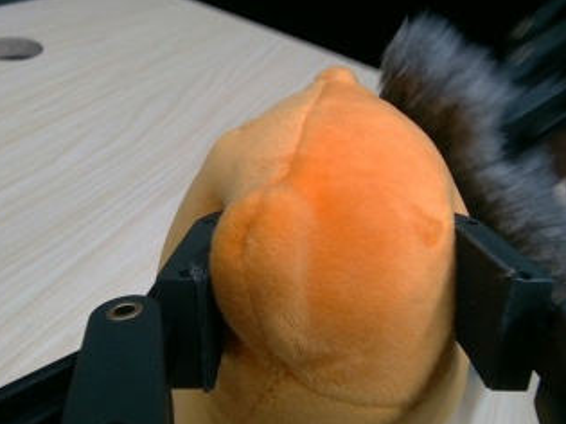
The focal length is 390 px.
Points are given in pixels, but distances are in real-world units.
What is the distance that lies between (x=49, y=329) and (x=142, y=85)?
0.795 feet

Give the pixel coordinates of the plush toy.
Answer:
(333,239)

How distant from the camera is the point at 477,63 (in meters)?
0.133

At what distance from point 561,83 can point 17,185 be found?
0.301 meters

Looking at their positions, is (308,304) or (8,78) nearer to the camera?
(308,304)

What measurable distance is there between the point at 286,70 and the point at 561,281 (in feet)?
1.186

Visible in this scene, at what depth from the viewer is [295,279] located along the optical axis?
0.076m

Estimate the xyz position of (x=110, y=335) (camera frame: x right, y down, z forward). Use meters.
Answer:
(-0.027, 0.020, 0.063)

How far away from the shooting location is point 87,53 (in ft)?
1.271

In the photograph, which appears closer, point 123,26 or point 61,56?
point 61,56

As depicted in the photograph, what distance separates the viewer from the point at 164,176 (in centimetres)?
28.2

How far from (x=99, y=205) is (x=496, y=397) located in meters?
0.259

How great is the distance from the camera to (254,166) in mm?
89

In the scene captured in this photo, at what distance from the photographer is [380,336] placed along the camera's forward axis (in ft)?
0.256

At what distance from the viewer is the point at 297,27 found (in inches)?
21.59

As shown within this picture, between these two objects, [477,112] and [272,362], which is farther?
[477,112]

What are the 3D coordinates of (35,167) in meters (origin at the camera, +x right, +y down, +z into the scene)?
(-0.167, -0.030, 0.269)

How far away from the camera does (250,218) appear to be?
0.079m
